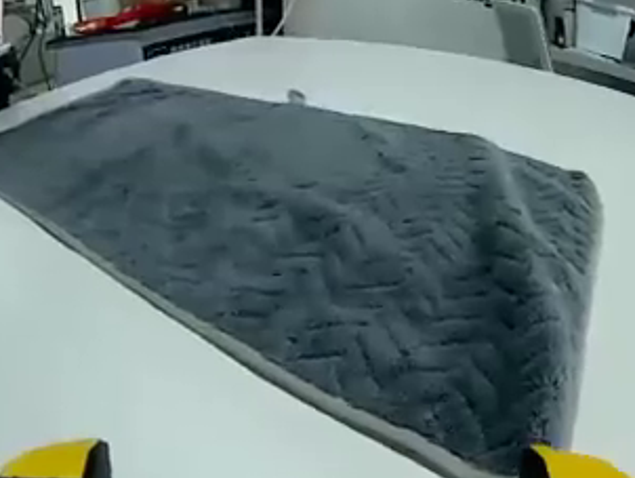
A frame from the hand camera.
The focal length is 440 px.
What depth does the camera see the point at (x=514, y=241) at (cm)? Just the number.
25.7
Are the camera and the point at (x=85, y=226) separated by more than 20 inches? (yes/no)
No
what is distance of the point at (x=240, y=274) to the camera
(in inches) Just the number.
9.4
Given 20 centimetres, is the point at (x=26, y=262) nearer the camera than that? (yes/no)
No
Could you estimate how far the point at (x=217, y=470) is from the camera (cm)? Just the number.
15.0
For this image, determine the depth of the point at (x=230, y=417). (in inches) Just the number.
6.7
